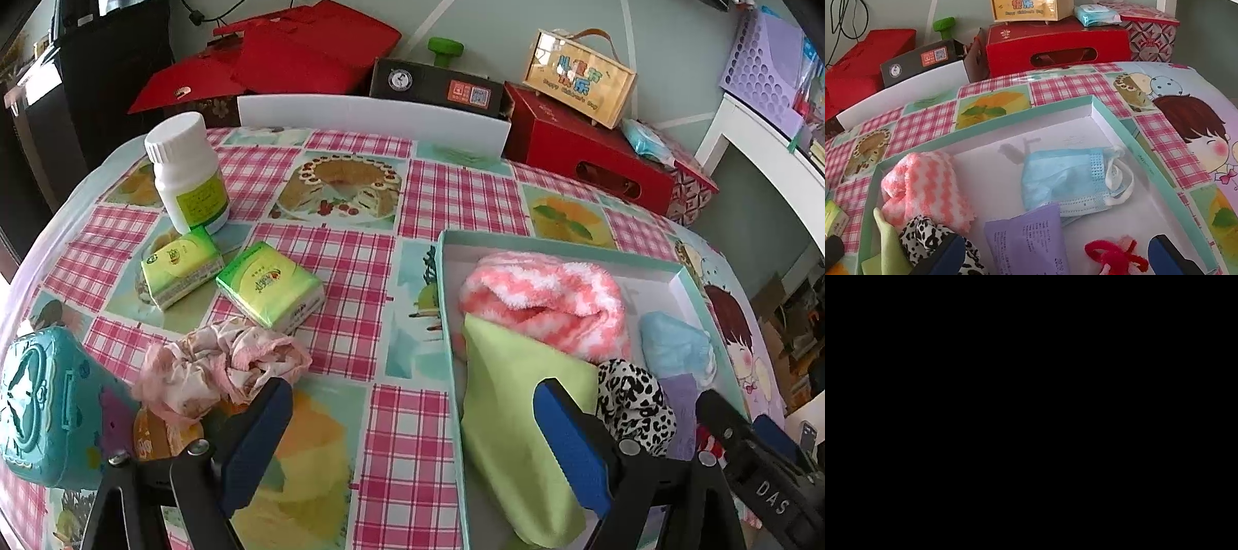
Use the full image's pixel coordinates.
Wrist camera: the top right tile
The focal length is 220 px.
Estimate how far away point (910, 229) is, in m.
0.136
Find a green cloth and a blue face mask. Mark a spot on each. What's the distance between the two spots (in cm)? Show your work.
Green cloth: pixel (886, 248), depth ~ 12.5 cm
Blue face mask: pixel (1069, 183), depth ~ 18.0 cm
Difference across the image ~ 15.0 cm
Depth difference = 18.0 - 12.5 = 5.5 cm
Total distance = sqrt(difference across the image**2 + depth difference**2) = sqrt(15.0**2 + 5.5**2) = 16.0 cm
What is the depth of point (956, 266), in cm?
8.9
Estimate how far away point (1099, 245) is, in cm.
14.9
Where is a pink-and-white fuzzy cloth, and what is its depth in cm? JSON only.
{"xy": [926, 190], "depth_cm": 15.1}
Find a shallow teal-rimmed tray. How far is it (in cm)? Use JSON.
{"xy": [996, 191], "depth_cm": 21.0}
